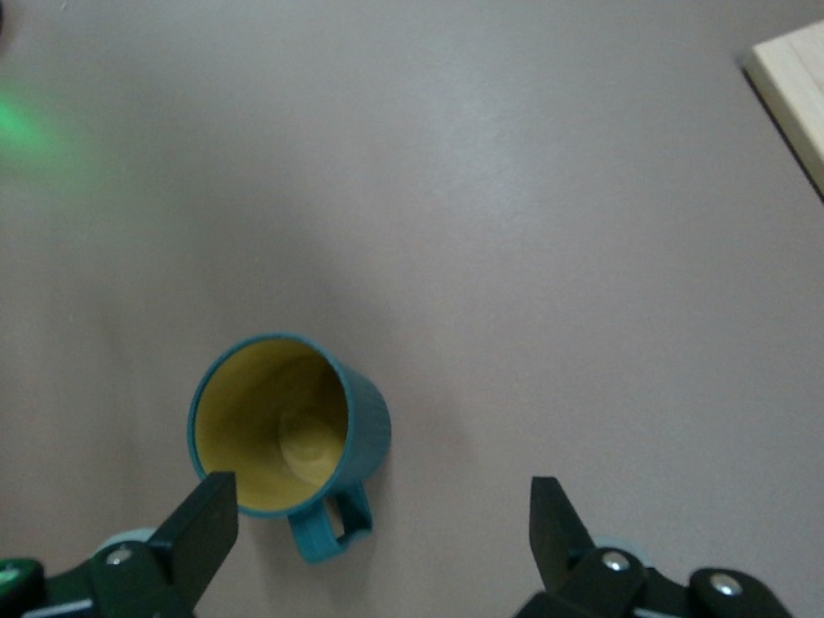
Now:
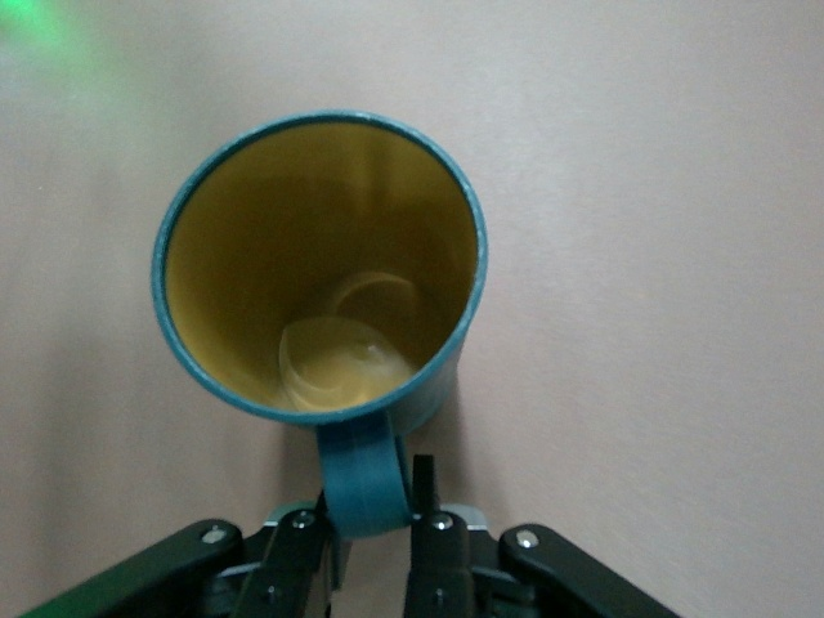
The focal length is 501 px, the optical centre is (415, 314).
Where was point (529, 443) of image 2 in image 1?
[444, 494]
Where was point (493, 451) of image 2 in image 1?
[421, 501]
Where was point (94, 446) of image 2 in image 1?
[146, 518]
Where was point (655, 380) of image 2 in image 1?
[524, 444]
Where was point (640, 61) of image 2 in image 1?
[513, 196]
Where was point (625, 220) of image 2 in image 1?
[503, 328]
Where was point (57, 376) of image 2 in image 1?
[109, 469]
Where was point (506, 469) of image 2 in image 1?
[430, 512]
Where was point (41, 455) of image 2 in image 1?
[109, 528]
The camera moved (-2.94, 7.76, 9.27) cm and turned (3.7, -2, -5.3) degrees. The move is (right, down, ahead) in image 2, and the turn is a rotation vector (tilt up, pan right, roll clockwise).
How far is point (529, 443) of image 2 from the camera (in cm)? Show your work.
Match in image 1: (444, 494)
Lens distortion: small
Without the rotation = (444, 494) rotated by (-3.7, 2, 5.3) degrees = (444, 535)
Parallax in y = 535 - 443 = 92 px
Pixels from centre = 535 - 314 = 221 px
Depth = (focal length × move down - pixels from centre × move ahead) / parallax = (501 × 7.76 - 221 × 9.27) / 92 = (3887.76 - 2048.67) / 92 = 1839.09 / 92 = 20.0 cm
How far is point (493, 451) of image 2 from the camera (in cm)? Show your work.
Match in image 1: (421, 501)
Lens distortion: small
Without the rotation = (421, 501) rotated by (-3.7, 2, 5.3) degrees = (420, 539)
Parallax in y = 539 - 451 = 88 px
Pixels from centre = 539 - 314 = 225 px
Depth = (focal length × move down - pixels from centre × move ahead) / parallax = (501 × 7.76 - 225 × 9.27) / 88 = (3887.76 - 2085.75) / 88 = 1802.01 / 88 = 20.5 cm
